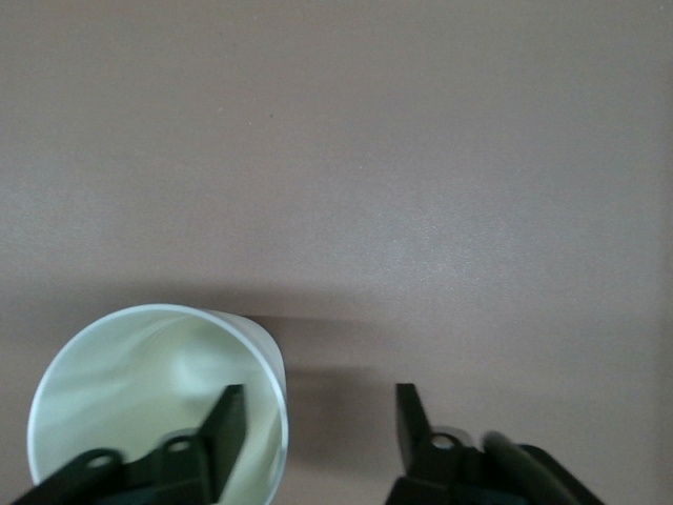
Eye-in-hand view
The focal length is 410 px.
Give me the depth of pixel 507,464. Answer in centimetres.
Answer: 10.1 cm.
How far does the camera sit from pixel 474,105, in centimetres?
Answer: 21.2 cm.
What's the depth of pixel 150,83 in this frame, in centimetres?
Answer: 20.6 cm.
